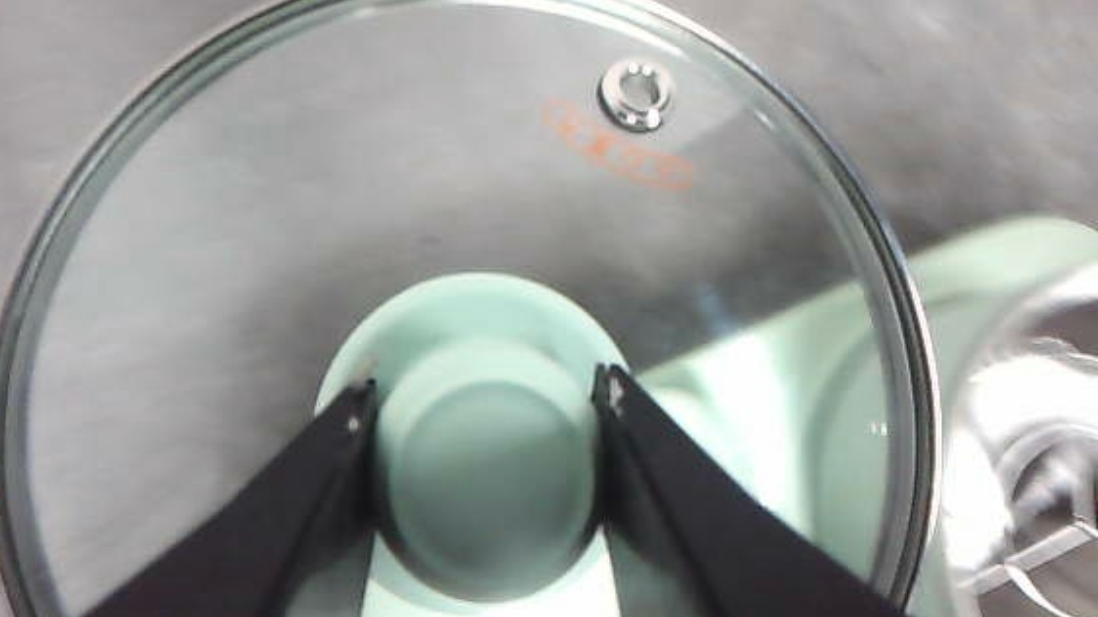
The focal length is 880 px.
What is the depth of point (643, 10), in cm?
17.2
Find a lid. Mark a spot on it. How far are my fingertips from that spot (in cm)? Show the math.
Where the fingertips would meet: at (494, 401), depth ≈ 12.3 cm
Lid: at (401, 127), depth ≈ 40.0 cm
Forward = object depth - fingertip depth = 40.0 - 12.3 = 27.7 cm
Right of the fingertips ≈ -4.0 cm
Down from the fingertips ≈ -5.7 cm
Total distance = sqrt(forward^2 + right^2 + down^2) = sqrt(27.7^2 + (-4.0)^2 + (-5.7)^2) = 28.6 cm
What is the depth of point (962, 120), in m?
0.41
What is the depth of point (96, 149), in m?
0.16
